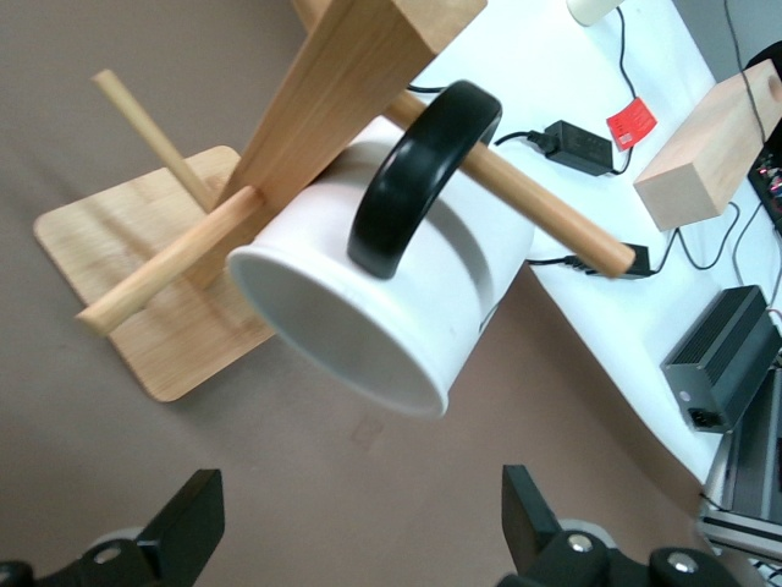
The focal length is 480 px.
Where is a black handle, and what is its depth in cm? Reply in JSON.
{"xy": [422, 171], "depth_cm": 11.9}
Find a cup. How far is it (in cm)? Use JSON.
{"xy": [380, 305], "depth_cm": 13.7}
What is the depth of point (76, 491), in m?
0.33
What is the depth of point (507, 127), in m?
0.61
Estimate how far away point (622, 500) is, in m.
0.61
